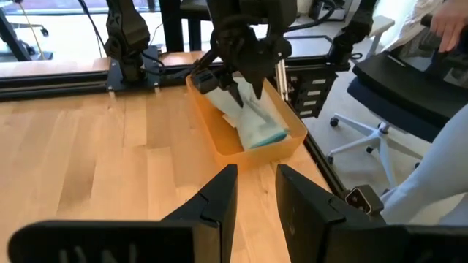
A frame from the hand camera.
Input: Relative to where the hand is now, is the orange basket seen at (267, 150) left or right?
Output: right
Input: how far forward must the claw go to be level with the orange basket
(in mm) No need to be exact. Number only.
Output: 307
